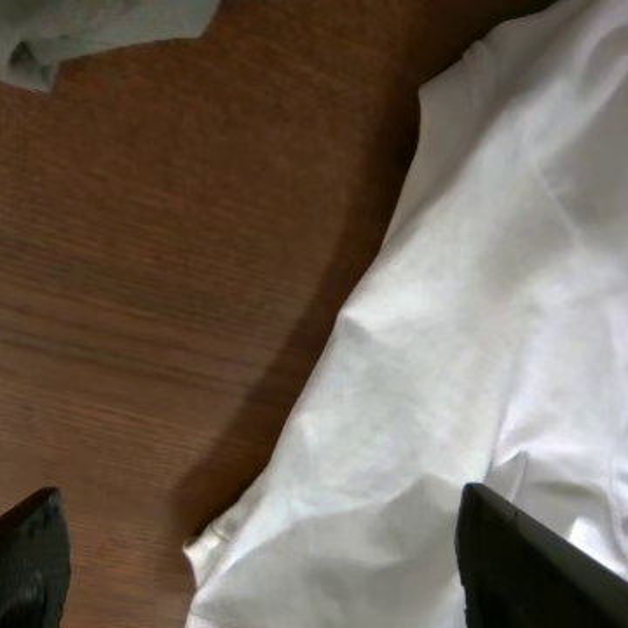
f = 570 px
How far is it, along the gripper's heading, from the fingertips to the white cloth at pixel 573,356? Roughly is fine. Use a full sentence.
The forward offset of the white cloth at pixel 573,356 from the gripper's fingertips along the tool axis is 8 cm.
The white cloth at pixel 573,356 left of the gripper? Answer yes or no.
no
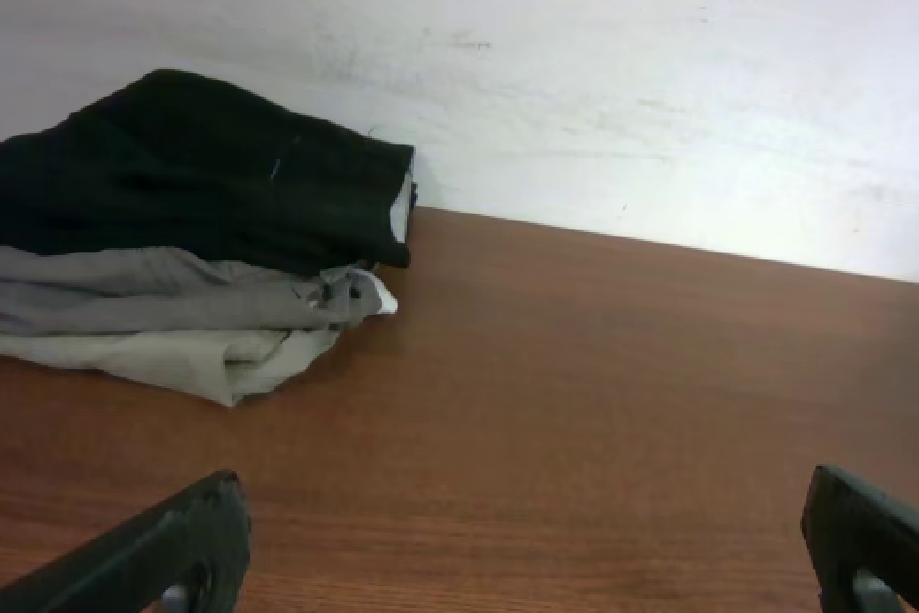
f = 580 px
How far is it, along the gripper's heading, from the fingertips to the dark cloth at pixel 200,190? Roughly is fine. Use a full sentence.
The forward offset of the dark cloth from the gripper's fingertips along the tool axis is 27 cm.
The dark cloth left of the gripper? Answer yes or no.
yes
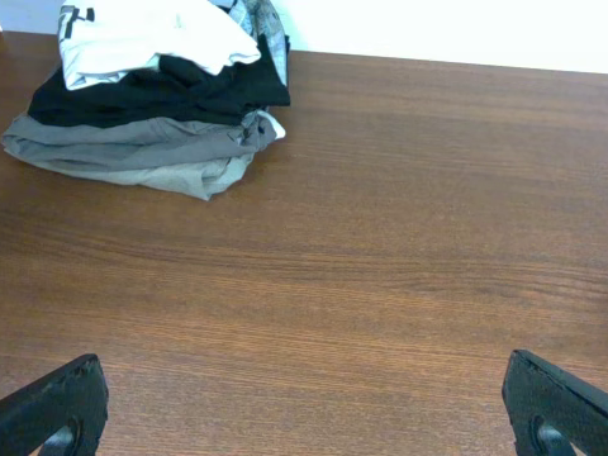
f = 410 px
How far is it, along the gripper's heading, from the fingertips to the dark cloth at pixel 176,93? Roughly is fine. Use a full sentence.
The forward offset of the dark cloth from the gripper's fingertips along the tool axis is 38 cm.
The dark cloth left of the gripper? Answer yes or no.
yes
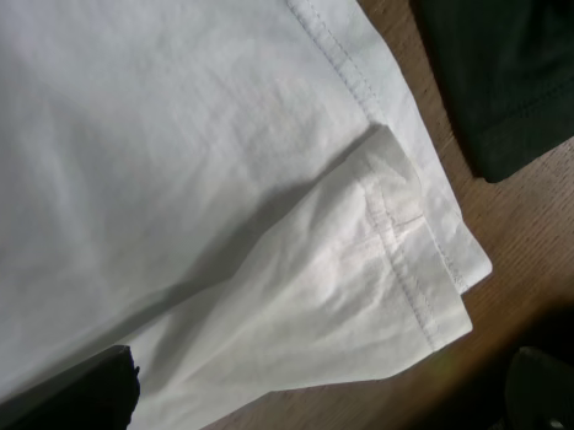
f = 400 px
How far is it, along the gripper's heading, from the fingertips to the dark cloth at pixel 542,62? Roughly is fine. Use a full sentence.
The forward offset of the dark cloth at pixel 542,62 from the gripper's fingertips along the tool axis is 9 cm.
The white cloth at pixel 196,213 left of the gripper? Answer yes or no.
yes
